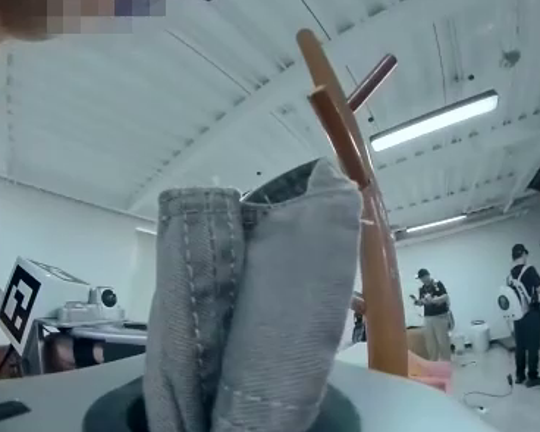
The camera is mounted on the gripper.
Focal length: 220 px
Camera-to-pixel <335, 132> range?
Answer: 0.17 m.
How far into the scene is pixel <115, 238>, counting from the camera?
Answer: 2.97 m.
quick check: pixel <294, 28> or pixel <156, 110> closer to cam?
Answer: Pixel <294, 28>.
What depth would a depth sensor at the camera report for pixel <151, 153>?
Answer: 2.31 m.
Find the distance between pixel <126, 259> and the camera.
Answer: 3.05 m.
